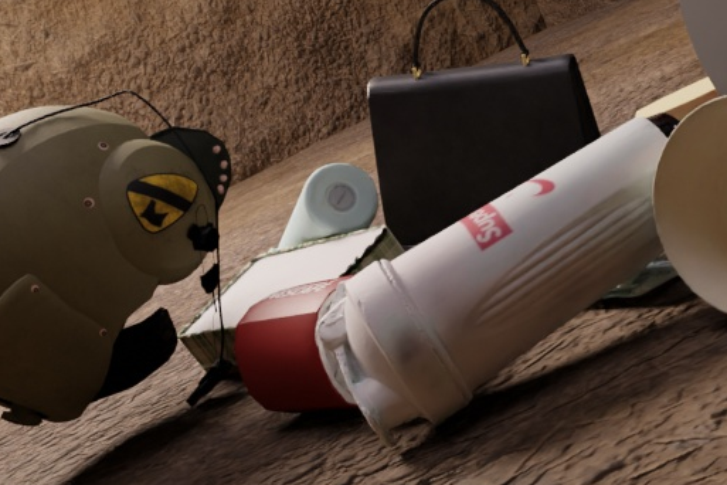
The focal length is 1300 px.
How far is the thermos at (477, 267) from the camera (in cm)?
73.3
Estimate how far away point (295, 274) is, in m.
1.028
